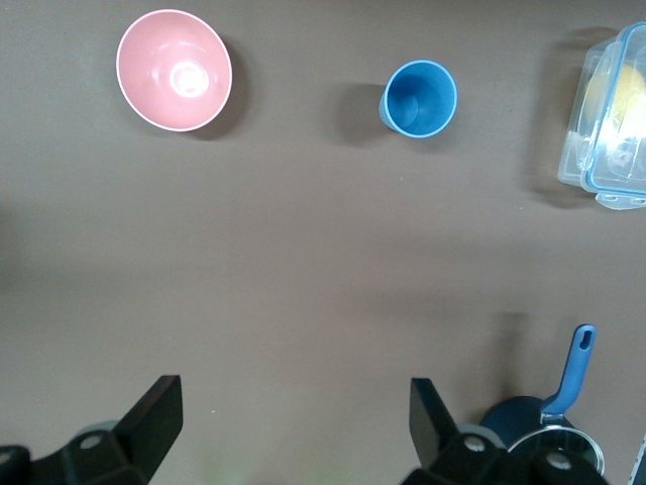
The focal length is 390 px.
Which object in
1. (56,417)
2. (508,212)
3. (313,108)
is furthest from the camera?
(56,417)

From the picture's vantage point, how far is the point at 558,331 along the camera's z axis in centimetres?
63.5

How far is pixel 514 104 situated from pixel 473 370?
0.42m

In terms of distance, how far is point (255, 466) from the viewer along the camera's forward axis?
0.67m

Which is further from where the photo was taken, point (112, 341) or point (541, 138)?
point (112, 341)

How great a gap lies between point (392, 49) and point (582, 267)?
44.4cm

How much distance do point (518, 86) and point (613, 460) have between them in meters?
0.68

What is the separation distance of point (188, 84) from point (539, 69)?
1.576 feet

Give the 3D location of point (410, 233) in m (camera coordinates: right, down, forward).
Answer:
(0.126, -0.015, 0.582)

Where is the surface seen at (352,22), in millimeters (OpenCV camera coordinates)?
(36, -291, 510)

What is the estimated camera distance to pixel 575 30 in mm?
527

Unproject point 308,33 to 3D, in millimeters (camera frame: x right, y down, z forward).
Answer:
(-23, -276, 510)

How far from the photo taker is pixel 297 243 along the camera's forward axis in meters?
0.57

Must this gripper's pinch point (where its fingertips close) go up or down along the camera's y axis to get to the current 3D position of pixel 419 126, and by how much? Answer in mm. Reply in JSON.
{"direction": "up", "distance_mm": 213}

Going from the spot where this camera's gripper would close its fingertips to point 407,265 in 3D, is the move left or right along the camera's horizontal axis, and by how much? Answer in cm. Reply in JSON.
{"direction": "right", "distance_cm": 13.5}

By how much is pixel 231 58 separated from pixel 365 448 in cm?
64.6

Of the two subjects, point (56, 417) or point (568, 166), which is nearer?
point (568, 166)

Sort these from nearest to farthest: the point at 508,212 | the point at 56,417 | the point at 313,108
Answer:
the point at 313,108, the point at 508,212, the point at 56,417

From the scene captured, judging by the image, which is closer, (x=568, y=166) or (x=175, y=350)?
(x=568, y=166)

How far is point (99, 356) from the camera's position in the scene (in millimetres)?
601

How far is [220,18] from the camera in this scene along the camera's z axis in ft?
1.64

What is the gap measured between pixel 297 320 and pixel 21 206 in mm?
423

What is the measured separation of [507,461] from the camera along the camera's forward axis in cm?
10.2

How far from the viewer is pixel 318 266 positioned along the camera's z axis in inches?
23.03

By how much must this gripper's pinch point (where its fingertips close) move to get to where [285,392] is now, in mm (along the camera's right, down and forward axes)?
(-55, 182, 470)

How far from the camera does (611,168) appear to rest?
20.53 inches

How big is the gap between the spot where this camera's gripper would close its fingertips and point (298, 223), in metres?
0.41
